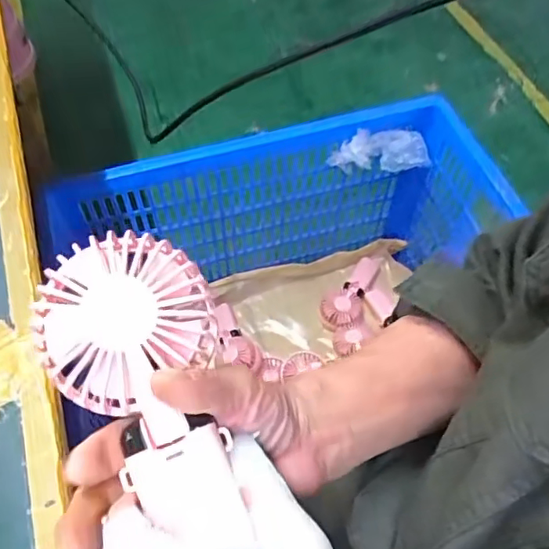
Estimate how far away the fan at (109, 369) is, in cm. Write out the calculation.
Opposite edges: (128, 230), (183, 542)
Real span ≈ 14.4 cm
Apparent span = √((183 − 128)² + (542 − 230)²) = 317 px
Focal length ≈ 560 px
Depth = focal length × real span / apparent span = 560 × 14.4 / 317 = 25.4 cm
